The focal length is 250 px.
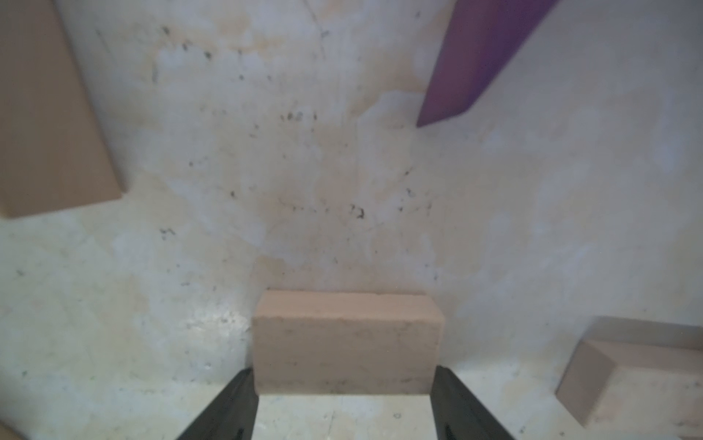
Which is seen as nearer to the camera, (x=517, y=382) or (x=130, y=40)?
(x=130, y=40)

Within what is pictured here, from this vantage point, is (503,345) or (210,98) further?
(503,345)

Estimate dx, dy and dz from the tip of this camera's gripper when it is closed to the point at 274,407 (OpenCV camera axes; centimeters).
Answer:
(-3.0, 1.6, 0.2)

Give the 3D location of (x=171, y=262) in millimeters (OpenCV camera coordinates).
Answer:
(-56, 11, 79)

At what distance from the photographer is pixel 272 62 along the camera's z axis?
6.4 centimetres

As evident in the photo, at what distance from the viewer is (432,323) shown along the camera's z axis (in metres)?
0.074

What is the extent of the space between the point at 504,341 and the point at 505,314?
0.011m

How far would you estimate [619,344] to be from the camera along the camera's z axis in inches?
3.81

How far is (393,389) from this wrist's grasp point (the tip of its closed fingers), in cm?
2.2

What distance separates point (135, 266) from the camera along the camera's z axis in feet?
0.257

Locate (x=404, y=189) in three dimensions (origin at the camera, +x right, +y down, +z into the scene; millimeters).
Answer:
(18, -11, 76)

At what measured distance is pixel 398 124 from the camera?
71 mm

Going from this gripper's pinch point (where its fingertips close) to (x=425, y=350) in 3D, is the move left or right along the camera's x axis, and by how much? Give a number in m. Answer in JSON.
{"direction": "right", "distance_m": 0.024}

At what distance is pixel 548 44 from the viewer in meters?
0.066

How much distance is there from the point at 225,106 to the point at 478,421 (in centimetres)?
10.2

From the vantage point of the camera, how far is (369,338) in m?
0.073

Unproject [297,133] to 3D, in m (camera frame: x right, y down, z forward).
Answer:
(-0.014, -0.024, 0.070)

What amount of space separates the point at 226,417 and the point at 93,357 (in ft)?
0.197

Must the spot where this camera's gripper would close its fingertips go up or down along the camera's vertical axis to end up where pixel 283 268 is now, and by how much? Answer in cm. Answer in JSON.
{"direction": "up", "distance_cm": 3.8}

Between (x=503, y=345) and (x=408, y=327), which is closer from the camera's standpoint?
(x=408, y=327)

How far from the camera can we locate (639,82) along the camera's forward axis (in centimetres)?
7.0

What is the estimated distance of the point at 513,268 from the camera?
0.086 meters

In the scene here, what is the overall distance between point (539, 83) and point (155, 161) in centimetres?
11.0

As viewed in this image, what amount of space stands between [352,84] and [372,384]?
8.3cm

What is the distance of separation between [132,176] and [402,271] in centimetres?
8.6
